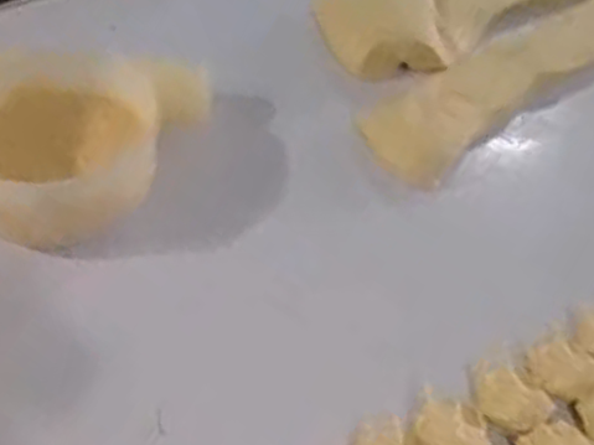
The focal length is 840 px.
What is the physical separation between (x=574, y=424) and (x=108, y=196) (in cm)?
40.3

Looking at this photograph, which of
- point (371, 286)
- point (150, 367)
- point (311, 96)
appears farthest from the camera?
point (311, 96)

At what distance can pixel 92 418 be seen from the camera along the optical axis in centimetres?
60.0

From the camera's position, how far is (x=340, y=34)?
2.758 feet

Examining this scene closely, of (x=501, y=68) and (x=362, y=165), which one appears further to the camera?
(x=501, y=68)

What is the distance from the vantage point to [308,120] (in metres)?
0.777

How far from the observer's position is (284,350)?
2.200ft

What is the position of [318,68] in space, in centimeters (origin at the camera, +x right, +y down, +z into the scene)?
(2.0, -15.0, 81.5)

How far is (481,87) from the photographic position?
844 mm

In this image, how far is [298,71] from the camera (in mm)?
808

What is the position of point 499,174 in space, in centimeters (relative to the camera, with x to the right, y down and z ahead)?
(18.3, -4.6, 79.4)

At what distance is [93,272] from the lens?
0.661 m

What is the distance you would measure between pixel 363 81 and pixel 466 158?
122 millimetres

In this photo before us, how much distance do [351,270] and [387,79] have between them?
21.4cm

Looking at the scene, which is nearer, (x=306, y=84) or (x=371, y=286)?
(x=371, y=286)

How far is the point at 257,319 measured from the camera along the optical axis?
0.678 metres

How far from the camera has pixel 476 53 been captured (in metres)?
0.866

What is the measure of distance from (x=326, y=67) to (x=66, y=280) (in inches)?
13.16

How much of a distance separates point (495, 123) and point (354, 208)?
0.183 meters

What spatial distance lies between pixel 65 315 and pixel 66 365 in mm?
41

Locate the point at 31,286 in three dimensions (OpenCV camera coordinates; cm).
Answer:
(-20.8, 5.1, 64.1)

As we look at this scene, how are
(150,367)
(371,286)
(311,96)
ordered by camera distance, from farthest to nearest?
(311,96) → (371,286) → (150,367)

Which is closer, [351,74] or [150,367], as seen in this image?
[150,367]
